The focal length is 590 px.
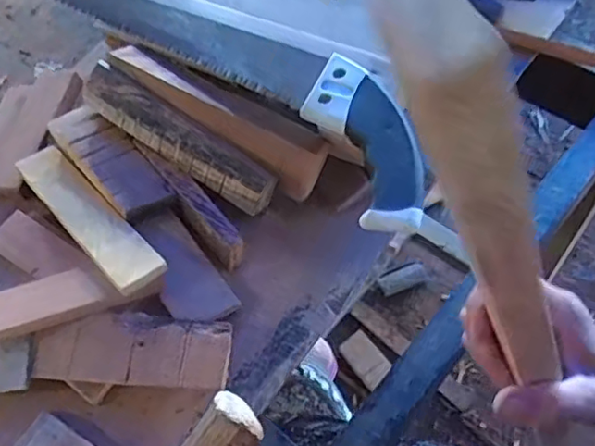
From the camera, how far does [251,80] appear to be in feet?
1.680

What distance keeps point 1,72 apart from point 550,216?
5.436 feet

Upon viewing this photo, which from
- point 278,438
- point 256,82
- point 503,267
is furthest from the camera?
point 256,82

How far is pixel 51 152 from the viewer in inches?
22.78

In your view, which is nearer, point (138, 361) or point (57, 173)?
point (138, 361)

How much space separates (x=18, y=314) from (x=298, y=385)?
0.302 metres

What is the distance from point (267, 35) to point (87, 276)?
0.261 meters

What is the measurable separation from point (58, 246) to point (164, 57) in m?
0.204

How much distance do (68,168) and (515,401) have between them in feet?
1.453

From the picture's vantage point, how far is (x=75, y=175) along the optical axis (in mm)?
559

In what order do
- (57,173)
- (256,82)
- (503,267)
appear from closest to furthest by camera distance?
(503,267) < (256,82) < (57,173)

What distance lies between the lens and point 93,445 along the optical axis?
451 millimetres

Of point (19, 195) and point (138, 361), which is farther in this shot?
point (19, 195)

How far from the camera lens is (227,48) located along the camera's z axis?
0.533m

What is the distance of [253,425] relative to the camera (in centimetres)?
33.2

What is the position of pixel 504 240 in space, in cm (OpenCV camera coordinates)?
(7.1, 0.6, 20.4)

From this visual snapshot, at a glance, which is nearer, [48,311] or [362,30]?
[48,311]

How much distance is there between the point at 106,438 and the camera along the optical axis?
0.457 meters

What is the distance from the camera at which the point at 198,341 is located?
1.493 ft

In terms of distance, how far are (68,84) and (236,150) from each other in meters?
0.243

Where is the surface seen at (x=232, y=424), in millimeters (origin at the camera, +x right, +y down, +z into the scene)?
(-36, 112, 329)

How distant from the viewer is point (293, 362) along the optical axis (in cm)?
47.7

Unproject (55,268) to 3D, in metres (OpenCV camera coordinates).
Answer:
(-0.207, 0.039, 0.507)
